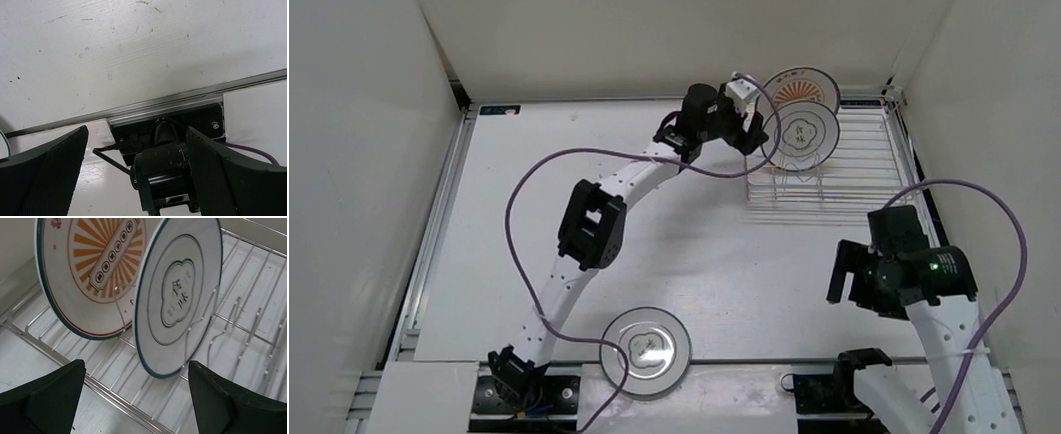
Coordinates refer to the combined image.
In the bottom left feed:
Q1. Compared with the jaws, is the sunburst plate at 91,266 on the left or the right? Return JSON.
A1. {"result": "left"}

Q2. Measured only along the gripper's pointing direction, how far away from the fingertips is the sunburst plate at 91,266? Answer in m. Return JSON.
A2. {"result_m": 0.111}

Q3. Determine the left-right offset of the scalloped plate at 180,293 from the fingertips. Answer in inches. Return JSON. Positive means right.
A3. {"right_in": 1.8}

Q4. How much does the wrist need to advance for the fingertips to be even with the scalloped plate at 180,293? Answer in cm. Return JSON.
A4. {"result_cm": 9.9}

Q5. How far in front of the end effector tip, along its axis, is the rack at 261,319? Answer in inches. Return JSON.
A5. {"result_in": 6.1}

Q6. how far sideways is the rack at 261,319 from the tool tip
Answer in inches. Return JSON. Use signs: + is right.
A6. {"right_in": 7.7}

